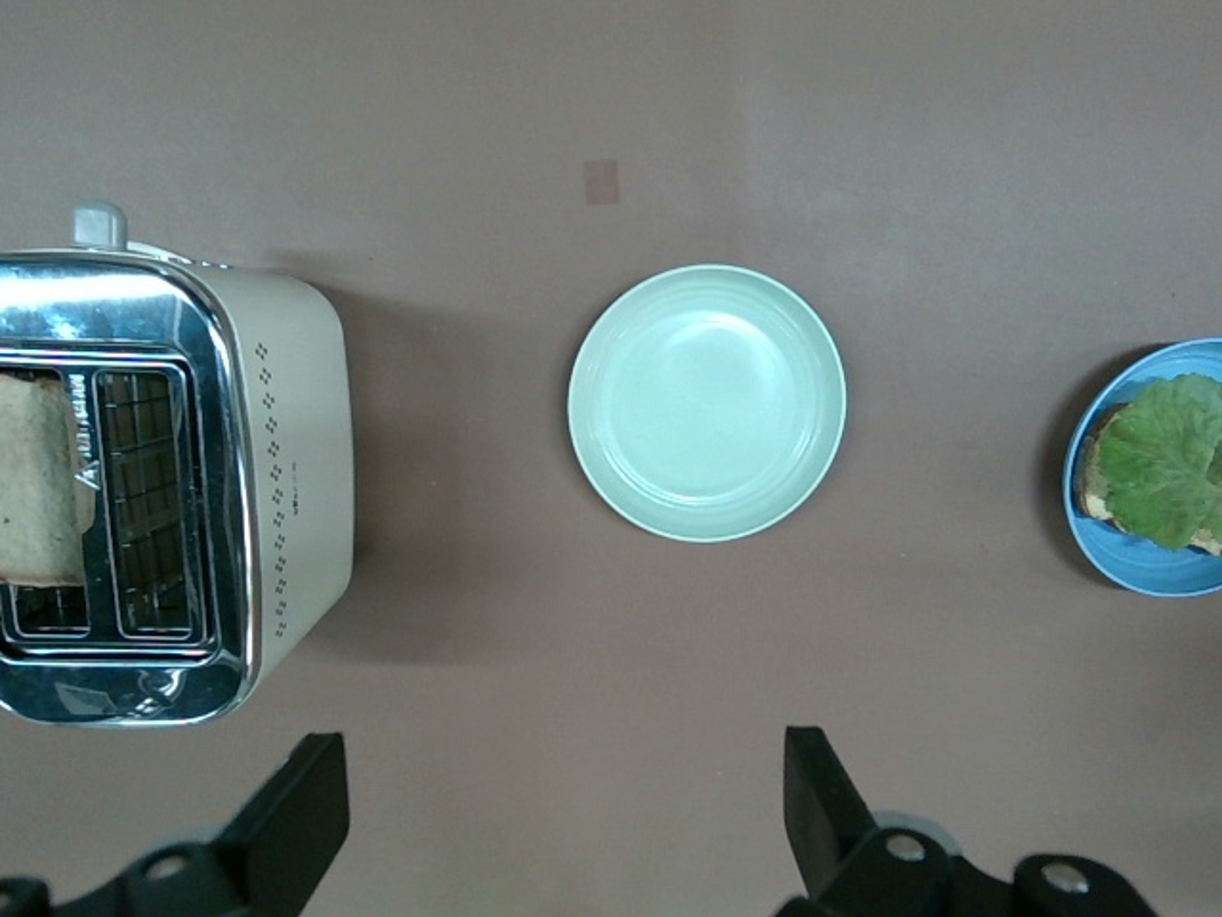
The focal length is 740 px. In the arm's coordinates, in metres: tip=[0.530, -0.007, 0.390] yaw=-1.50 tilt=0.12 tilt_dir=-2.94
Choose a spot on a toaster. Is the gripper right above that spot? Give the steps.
Toaster: at (176, 411)
Spot straight below the gripper: (594, 442)
Offset right in the picture ≈ -0.203 m
Offset up in the picture ≈ 0.049 m
Picture right, in the arm's axes = (cos(yaw), sin(yaw)) = (cos(-1.50), sin(-1.50)) = (0.071, -0.997)
Picture up, in the arm's axes = (-sin(yaw), cos(yaw)) = (0.997, 0.071)
Move = offset right * picture right + offset up * picture up = -0.203 * (0.071, -0.997) + 0.049 * (0.997, 0.071) = (0.034, 0.206) m
Target = tip + move = (0.530, -0.007) + (0.034, 0.206) = (0.564, 0.199) m
Length of the move = sqrt(0.034^2 + 0.206^2) = 0.209 m
Lined up (within 0.02 m)? 0.209 >= 0.02, so no
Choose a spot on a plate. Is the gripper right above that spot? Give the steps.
Plate: at (707, 390)
Spot straight below the gripper: (594, 442)
Offset right in the picture ≈ 0.083 m
Offset up in the picture ≈ 0.035 m
Picture right, in the arm's axes = (cos(yaw), sin(yaw)) = (cos(-1.50), sin(-1.50)) = (0.071, -0.997)
Picture up, in the arm's axes = (-sin(yaw), cos(yaw)) = (0.997, 0.071)
Move = offset right * picture right + offset up * picture up = 0.083 * (0.071, -0.997) + 0.035 * (0.997, 0.071) = (0.041, -0.080) m
Target = tip + move = (0.530, -0.007) + (0.041, -0.080) = (0.571, -0.087) m
Length of the move = sqrt(0.041^2 + (-0.080)^2) = 0.090 m
Lined up (within 0.02 m)? 0.090 >= 0.02, so no
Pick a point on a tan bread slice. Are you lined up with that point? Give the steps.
Tan bread slice: at (41, 516)
Spot straight below the gripper: (594, 442)
Offset right in the picture ≈ -0.275 m
Offset up in the picture ≈ -0.001 m
Picture right, in the arm's axes = (cos(yaw), sin(yaw)) = (cos(-1.50), sin(-1.50)) = (0.071, -0.997)
Picture up, in the arm's axes = (-sin(yaw), cos(yaw)) = (0.997, 0.071)
Move = offset right * picture right + offset up * picture up = -0.275 * (0.071, -0.997) + (-0.001) * (0.997, 0.071) = (-0.021, 0.274) m
Target = tip + move = (0.530, -0.007) + (-0.021, 0.274) = (0.509, 0.267) m
Length of the move = sqrt((-0.021)^2 + 0.274^2) = 0.275 m
Lined up (within 0.02 m)? 0.275 >= 0.02, so no
